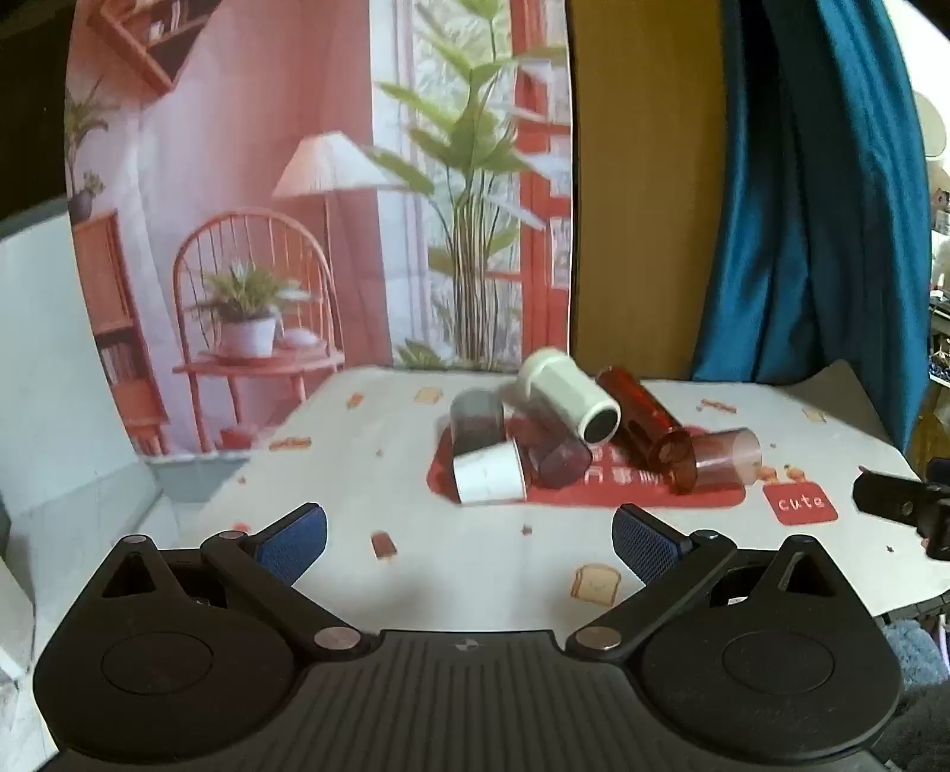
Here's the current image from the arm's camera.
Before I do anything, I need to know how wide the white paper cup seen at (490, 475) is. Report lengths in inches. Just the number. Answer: 3
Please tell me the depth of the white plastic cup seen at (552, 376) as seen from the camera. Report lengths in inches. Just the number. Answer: 22
